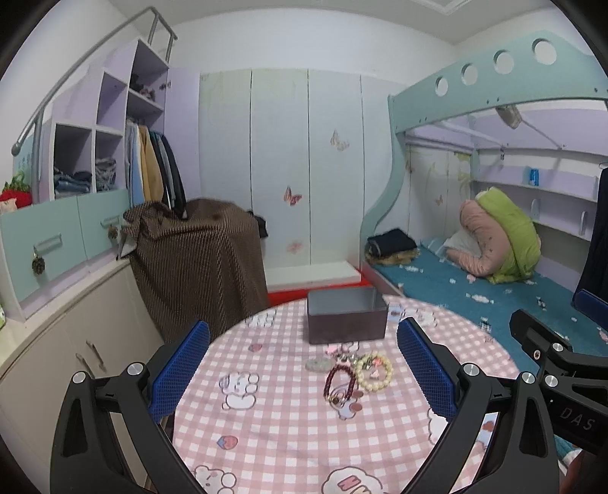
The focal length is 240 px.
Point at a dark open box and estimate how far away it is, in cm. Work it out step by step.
Pixel: (348, 323)
Edges: (306, 318), (388, 310)
Size in pixels = √((388 - 306)² + (318 - 310)²) = 82 px
Real size ≈ 14.4 cm
Distance = focal length · real size / size in pixels = 240 · 14.4 / 82 = 42.1 cm
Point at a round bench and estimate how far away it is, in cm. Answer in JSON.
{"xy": [288, 429], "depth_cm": 23.8}
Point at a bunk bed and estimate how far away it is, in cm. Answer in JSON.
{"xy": [494, 288], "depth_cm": 105.6}
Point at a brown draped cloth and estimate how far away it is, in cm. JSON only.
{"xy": [198, 258], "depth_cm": 83.6}
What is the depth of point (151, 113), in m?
1.12
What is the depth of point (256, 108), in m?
1.37
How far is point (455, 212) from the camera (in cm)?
179.5
